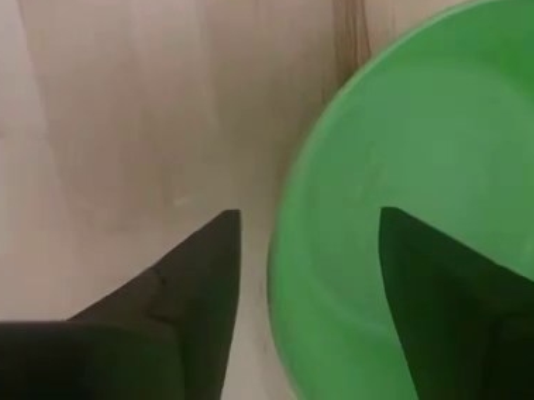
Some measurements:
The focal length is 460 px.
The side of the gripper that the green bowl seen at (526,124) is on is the right.
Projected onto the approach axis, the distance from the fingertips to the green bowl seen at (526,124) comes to 3.9 cm.
